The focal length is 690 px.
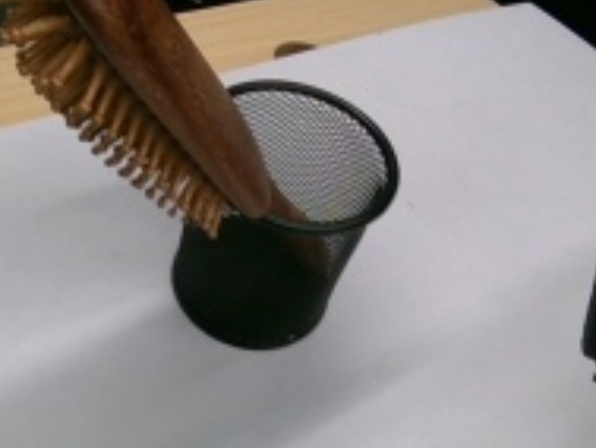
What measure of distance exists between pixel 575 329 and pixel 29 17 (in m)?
0.343

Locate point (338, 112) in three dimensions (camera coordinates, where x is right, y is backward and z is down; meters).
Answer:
(0.018, -0.319, -0.051)

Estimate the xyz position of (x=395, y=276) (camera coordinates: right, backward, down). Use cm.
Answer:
(5.4, -39.3, 2.9)

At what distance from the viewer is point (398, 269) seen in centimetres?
39.6

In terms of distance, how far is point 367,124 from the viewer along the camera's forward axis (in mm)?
314

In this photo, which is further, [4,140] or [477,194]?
[477,194]

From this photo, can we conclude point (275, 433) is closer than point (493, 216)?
Yes

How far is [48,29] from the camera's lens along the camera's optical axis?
165mm

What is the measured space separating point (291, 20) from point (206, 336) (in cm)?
32.5

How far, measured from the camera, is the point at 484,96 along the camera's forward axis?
0.531 metres

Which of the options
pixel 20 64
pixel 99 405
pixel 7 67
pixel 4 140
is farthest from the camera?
pixel 7 67

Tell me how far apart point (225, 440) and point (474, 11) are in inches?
17.92

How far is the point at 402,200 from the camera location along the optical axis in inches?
17.08

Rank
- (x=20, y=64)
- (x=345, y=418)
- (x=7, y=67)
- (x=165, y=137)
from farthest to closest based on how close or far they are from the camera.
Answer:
(x=7, y=67), (x=345, y=418), (x=165, y=137), (x=20, y=64)

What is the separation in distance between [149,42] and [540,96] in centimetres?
44.6

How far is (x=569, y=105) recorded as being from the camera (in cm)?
55.2

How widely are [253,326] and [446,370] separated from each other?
106 millimetres

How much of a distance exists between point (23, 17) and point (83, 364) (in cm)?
18.4

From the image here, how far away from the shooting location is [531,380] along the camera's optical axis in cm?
37.1

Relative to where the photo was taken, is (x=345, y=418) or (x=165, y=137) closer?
(x=165, y=137)

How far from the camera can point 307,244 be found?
279 millimetres

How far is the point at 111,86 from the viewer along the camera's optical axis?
0.177m

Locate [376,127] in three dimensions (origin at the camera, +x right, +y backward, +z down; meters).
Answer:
(0.035, -0.313, -0.043)
